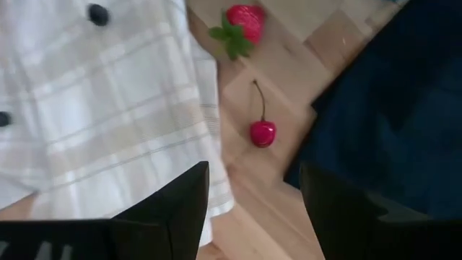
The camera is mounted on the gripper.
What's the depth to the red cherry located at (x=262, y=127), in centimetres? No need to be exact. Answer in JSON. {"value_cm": 18}
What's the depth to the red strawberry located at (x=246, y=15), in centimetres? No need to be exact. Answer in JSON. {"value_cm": 16}
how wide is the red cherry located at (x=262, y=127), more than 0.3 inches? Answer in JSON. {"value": true}
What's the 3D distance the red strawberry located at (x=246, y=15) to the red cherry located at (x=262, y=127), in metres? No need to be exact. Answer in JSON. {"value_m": 0.08}
